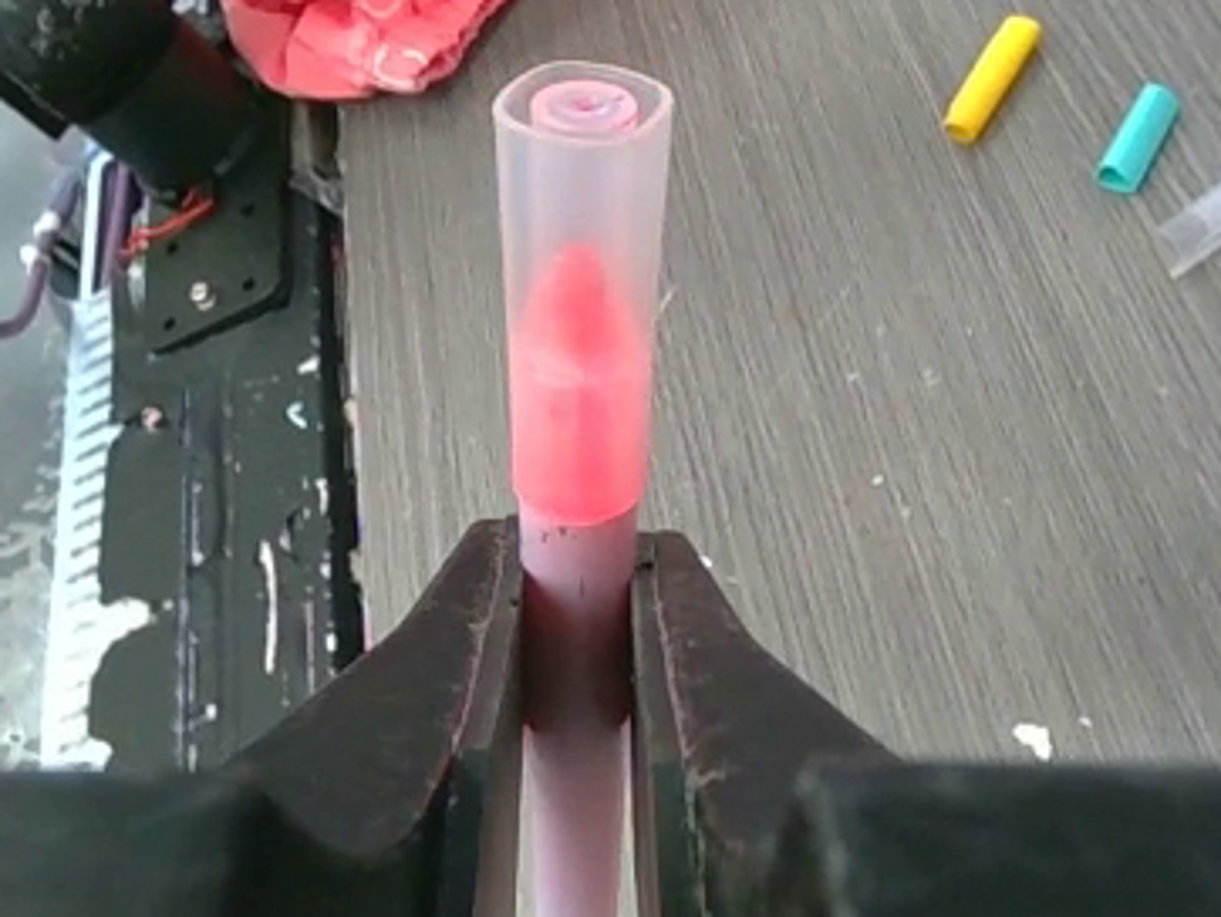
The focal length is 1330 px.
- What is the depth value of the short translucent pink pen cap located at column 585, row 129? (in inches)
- Around 3.8 in
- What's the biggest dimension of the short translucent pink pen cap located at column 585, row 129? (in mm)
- Around 39 mm
